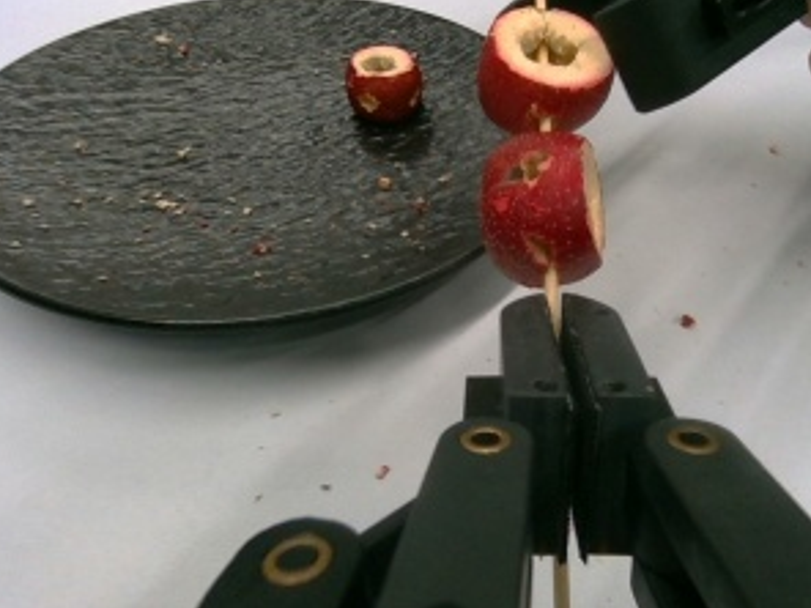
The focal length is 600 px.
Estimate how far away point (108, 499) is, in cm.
14.1
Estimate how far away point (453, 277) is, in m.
0.199
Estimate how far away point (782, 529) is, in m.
0.056
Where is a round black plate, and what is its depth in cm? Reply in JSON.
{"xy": [157, 168], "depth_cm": 20.8}
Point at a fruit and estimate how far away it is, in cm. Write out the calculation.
Pixel: (546, 67)
Edges: (480, 69), (612, 69)
Size in pixels = 612 - 480 = 132 px
True size ≈ 2.5 cm
Depth = focal length · true size / size in pixels = 600 · 2.5 / 132 = 11.4 cm
